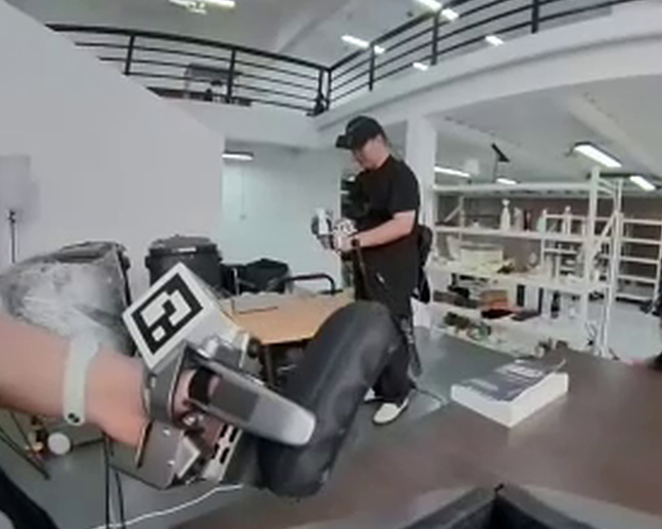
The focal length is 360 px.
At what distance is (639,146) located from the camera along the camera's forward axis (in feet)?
12.298

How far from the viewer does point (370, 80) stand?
16.906ft

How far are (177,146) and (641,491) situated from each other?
14.141ft

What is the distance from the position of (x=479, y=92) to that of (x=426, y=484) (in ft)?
11.391

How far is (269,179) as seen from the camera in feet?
22.493

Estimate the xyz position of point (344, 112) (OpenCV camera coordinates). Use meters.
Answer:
(0.093, -2.080, 5.115)

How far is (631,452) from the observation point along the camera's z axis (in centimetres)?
46.5

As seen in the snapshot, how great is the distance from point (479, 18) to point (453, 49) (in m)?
0.494

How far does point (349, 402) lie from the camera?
0.844ft

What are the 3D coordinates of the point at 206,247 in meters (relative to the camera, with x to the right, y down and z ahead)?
(-1.034, -0.147, 3.261)

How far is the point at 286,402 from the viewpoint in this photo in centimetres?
24.4

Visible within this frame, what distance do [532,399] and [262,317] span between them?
4.723 feet

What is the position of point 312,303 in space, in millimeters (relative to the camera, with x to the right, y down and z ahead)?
(-105, 215, 2156)

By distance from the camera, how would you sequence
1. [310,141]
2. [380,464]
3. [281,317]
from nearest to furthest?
[380,464] < [281,317] < [310,141]

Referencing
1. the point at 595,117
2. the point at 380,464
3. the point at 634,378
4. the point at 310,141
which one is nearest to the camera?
the point at 380,464

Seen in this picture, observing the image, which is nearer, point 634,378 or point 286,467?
point 286,467

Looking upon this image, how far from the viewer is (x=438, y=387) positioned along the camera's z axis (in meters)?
2.691

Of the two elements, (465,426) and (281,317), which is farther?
(281,317)

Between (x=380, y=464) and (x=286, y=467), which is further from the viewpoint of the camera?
(x=380, y=464)

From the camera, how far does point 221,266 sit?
11.245ft

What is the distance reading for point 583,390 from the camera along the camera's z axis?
74.9 cm

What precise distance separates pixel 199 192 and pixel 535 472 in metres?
4.034

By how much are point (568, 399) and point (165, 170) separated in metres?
3.951
